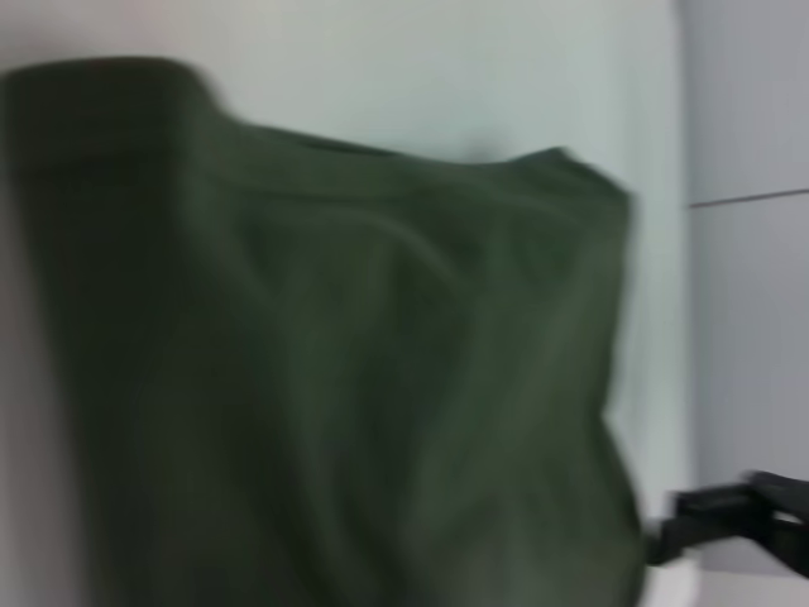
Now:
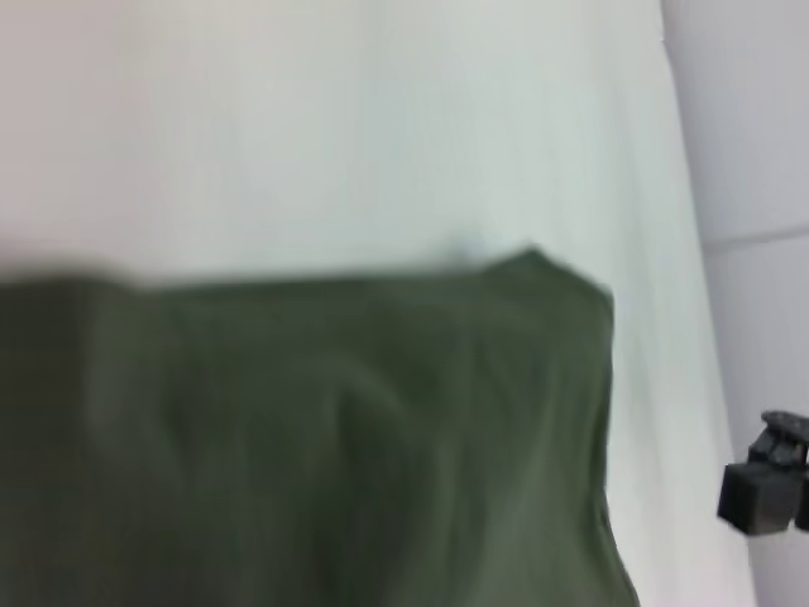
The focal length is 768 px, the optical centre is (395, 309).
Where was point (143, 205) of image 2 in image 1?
[225, 53]
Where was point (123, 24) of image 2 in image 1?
out of view
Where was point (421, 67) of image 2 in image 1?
out of view
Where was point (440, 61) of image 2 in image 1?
out of view
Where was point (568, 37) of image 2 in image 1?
out of view
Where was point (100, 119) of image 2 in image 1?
out of view
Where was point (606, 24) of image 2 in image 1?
out of view
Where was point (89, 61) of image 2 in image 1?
out of view
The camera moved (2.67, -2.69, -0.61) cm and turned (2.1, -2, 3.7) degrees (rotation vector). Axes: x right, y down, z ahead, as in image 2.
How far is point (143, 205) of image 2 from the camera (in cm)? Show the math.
In image 1: (225, 53)
Lens distortion: small
With the camera's turn undone = (225, 53) rotated by (-2.1, 2, -3.7) degrees = (240, 96)
Parallax in y = 96 − 205 = -109 px
Pixels from centre = 96 − 309 = -213 px
Depth = (focal length × move down − pixels from centre × move ahead) ÷ parallax = (768 × (-2.69) − (-213) × (-0.61)) ÷ (-109) = (-2065.92 − 129.93) ÷ (-109) = -2195.85 ÷ (-109) = 20.1 cm
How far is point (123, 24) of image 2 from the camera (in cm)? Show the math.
In image 1: out of view, so can't triangulate
Estimated depth ≈ 20.8 cm
